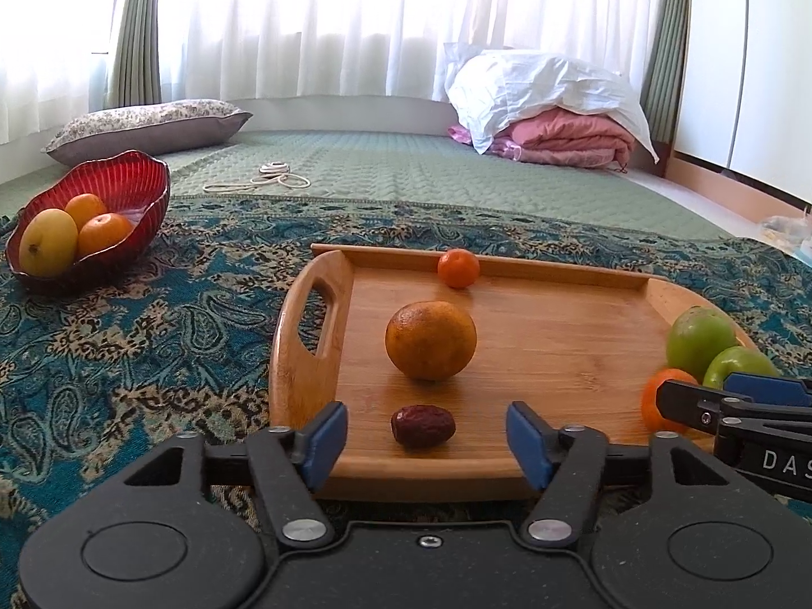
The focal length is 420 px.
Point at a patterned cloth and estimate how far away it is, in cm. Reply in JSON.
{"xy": [151, 335], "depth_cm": 25.9}
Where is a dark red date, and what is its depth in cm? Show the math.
Position in the image: (421, 427)
Edges: (392, 432), (454, 421)
Apparent size = sqrt((454 - 392)**2 + (432 - 421)**2) = 63 px
Actual size ~ 3.1 cm
Depth = focal length * actual size / apparent size = 420 * 3.1 / 63 = 20.7 cm
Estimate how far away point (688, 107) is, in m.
1.341
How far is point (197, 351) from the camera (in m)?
0.250
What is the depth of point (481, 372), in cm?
26.5
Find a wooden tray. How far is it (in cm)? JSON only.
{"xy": [550, 342], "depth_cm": 30.4}
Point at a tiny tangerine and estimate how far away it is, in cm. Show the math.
Position in the image: (458, 268)
Edges: (438, 259), (477, 278)
Apparent size = sqrt((477 - 438)**2 + (278 - 259)**2) = 43 px
Actual size ~ 3.7 cm
Depth = focal length * actual size / apparent size = 420 * 3.7 / 43 = 36.1 cm
